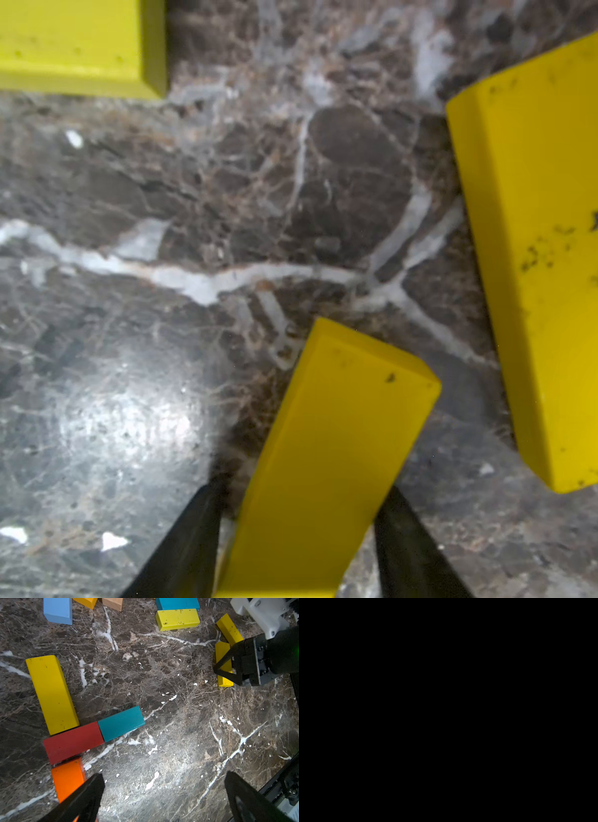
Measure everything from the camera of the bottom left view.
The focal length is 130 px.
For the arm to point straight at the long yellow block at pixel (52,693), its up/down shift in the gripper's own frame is 1.3 in up.
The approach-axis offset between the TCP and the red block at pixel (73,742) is 2.3 in.
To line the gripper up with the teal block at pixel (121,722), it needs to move 2.3 in to the left.
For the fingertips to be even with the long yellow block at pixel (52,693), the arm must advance 3.2 in.
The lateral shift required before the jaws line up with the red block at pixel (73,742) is 4.3 in to the left.
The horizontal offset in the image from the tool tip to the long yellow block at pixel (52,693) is 5.3 in to the left.
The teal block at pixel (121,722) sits 7.0 in from the camera.
